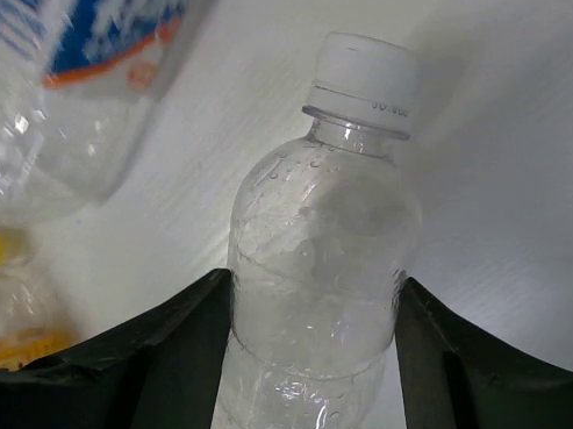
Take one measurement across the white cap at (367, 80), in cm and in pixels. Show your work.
True size ≈ 2.1 cm
Edges: (357, 122), (378, 41)
Size in the image = sqrt((378 - 357)^2 + (122 - 41)^2) = 84 px
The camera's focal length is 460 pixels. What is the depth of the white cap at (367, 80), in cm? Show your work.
Distance = focal length * true size / size in the image = 460 * 2.1 / 84 = 11.5 cm
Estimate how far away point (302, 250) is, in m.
0.123
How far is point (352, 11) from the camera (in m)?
0.201
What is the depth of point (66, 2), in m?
0.159
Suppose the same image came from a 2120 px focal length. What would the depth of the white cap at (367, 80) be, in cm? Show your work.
Distance = focal length * true size / size in the image = 2120 * 2.1 / 84 = 53.0 cm
